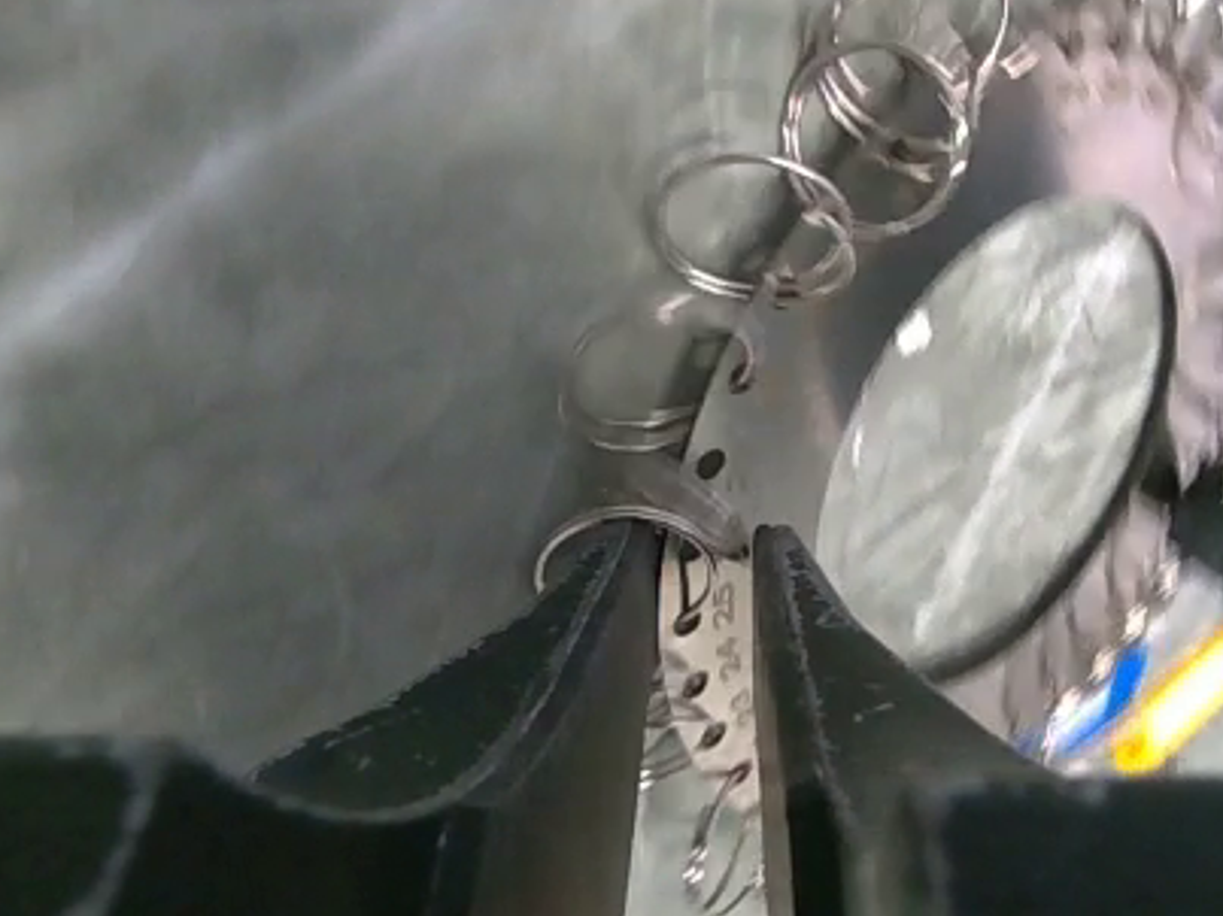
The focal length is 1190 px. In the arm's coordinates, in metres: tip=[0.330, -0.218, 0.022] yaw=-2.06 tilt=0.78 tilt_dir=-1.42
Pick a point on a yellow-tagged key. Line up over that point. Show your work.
Yellow-tagged key: pixel (1209, 680)
Spot straight below the gripper: (661, 513)
Offset right in the image ~ 0.156 m
Offset up in the image ~ -0.103 m
Image right, in the arm's axes = (cos(yaw), sin(yaw)) = (cos(-2.06), sin(-2.06)) = (-0.470, -0.883)
Image up, in the arm's axes = (-sin(yaw), cos(yaw)) = (0.883, -0.470)
Move = offset right * image right + offset up * image up = 0.156 * (-0.470, -0.883) + (-0.103) * (0.883, -0.470) = (-0.164, -0.089) m
Goal = tip + move = (0.330, -0.218) + (-0.164, -0.089) = (0.166, -0.307) m
Distance to move = sqrt((-0.164)**2 + (-0.089)**2) = 0.187 m
Lined up to begin with (within 0.02 m)? 0.187 >= 0.02, so no
